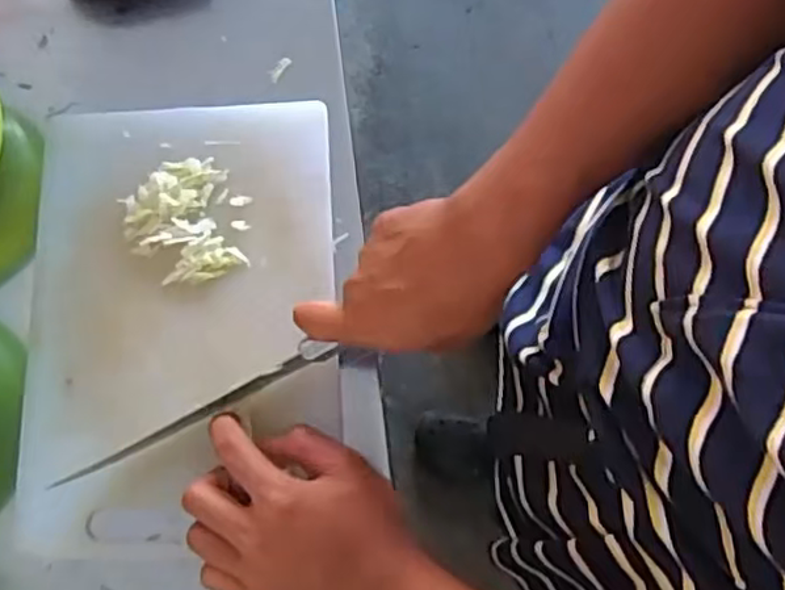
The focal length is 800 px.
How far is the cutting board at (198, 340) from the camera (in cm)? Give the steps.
Endpoints: (189, 107), (158, 550)
Physical size ≈ 30.2 cm
Size in the image = √((189 − 158)² + (550 − 107)²) = 444 px
Depth = focal length × physical size / size in the image = 800 × 30.2 / 444 = 54.4 cm
